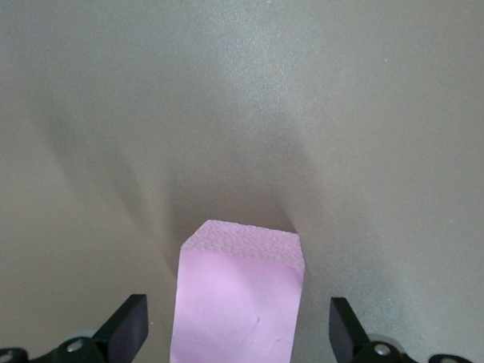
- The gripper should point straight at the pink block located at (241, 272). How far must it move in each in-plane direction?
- Roughly 0.2 cm to the right and 2.7 cm up.
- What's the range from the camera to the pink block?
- Roughly 14.6 cm.
